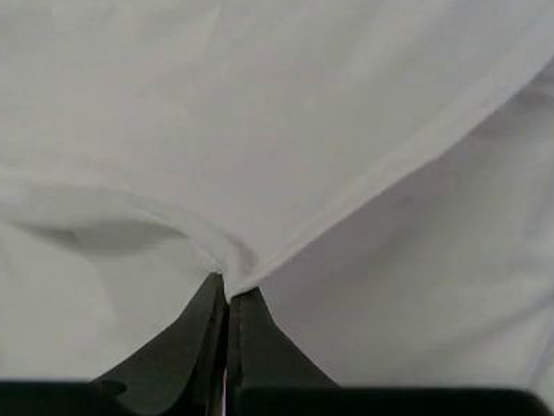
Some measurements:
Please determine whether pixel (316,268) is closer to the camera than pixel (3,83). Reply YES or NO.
YES

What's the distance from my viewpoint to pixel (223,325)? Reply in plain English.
Pixel (223,325) sits about 10.9cm away.

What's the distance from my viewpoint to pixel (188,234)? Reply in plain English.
About 31.4cm from the camera.

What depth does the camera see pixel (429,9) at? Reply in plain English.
Its depth is about 28.4cm.

